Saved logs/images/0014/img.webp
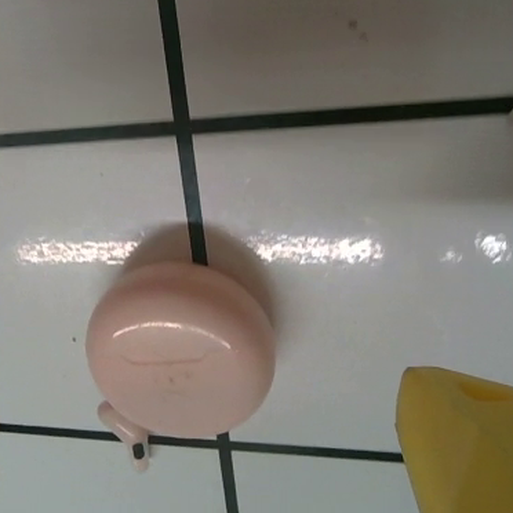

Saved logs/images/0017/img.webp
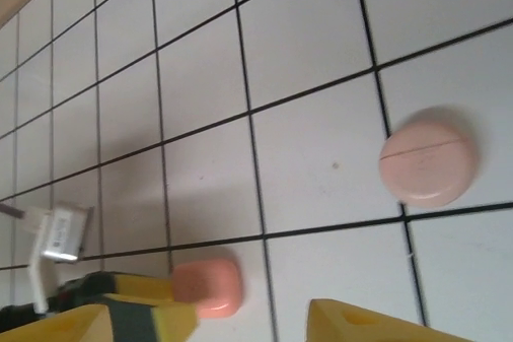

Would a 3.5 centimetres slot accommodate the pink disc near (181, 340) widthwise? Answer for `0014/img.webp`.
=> No
